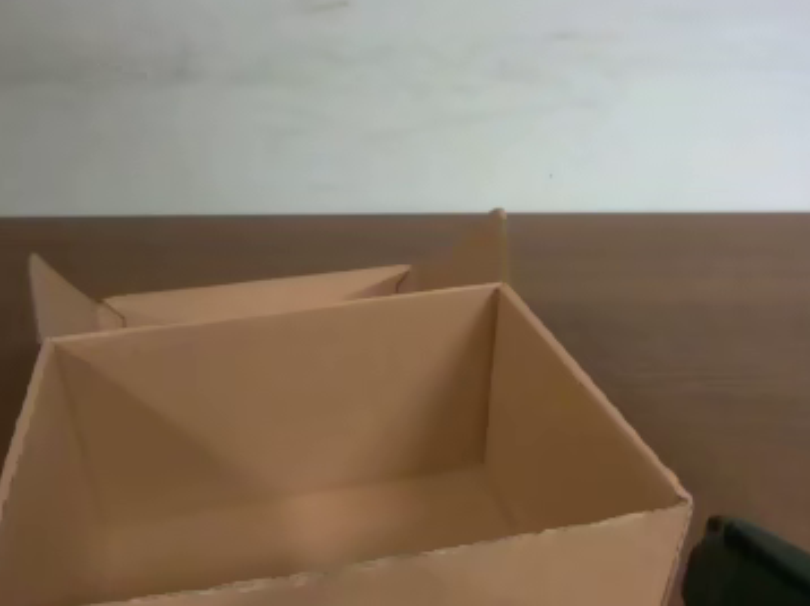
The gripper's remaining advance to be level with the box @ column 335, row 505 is 191 mm.
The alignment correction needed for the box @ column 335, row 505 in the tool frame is 5 mm to the left and 165 mm down.
